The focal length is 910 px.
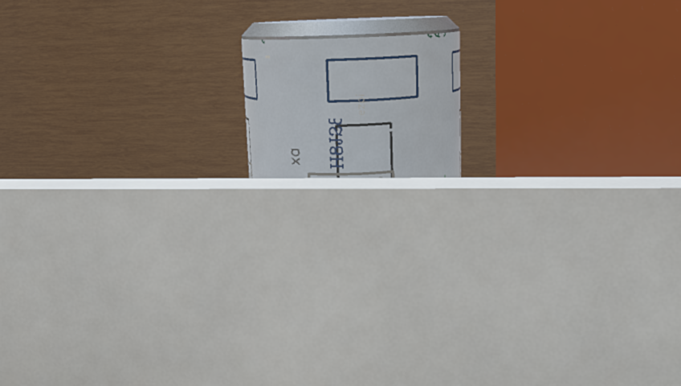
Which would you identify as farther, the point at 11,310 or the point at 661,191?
the point at 11,310

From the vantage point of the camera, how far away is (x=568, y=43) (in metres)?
1.331

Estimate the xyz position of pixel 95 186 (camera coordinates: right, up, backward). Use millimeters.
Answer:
(-57, 1, -214)

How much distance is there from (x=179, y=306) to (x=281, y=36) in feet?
0.341

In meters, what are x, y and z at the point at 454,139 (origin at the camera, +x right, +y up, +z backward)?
(0.038, 0.018, -0.303)

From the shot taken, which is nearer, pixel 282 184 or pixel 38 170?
pixel 282 184

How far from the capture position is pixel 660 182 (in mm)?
195

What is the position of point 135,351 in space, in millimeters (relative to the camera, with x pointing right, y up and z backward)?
(-49, -38, -218)

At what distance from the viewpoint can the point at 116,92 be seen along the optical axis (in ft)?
11.156

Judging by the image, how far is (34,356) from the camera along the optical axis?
0.223 meters

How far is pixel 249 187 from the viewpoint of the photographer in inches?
8.11

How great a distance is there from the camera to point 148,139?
340.5 centimetres

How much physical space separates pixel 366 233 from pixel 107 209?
0.061 m

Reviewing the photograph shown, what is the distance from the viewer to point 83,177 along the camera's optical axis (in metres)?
3.508

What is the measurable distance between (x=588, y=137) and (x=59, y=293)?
1.153 meters

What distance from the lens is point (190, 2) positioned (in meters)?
3.255

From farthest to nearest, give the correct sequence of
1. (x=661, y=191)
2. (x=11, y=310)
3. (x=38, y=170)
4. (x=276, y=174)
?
1. (x=38, y=170)
2. (x=276, y=174)
3. (x=11, y=310)
4. (x=661, y=191)

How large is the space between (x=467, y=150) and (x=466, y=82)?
23.1 cm

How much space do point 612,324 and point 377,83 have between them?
11.4cm

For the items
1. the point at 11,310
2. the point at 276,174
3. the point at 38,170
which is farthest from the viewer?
the point at 38,170

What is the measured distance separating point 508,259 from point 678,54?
36.77 inches

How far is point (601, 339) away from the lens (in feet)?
0.649

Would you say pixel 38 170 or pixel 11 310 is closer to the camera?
pixel 11 310
